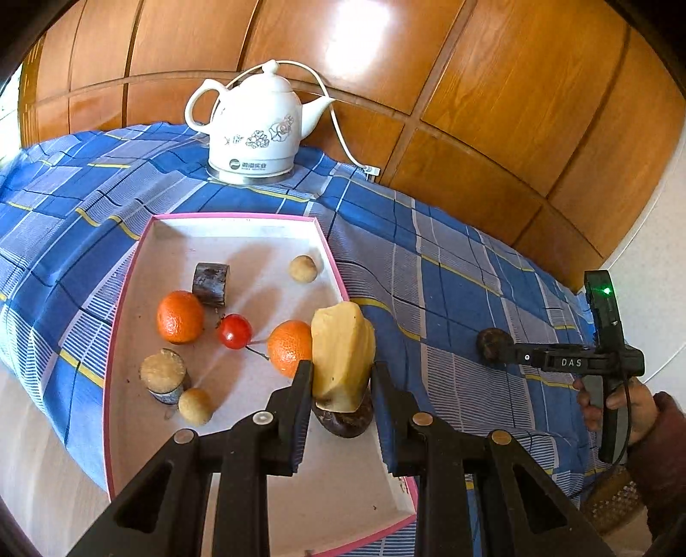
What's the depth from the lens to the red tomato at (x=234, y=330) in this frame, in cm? 17.7
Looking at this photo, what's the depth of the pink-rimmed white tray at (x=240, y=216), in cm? 25.4
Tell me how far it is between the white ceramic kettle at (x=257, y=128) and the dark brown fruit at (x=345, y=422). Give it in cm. 36.3
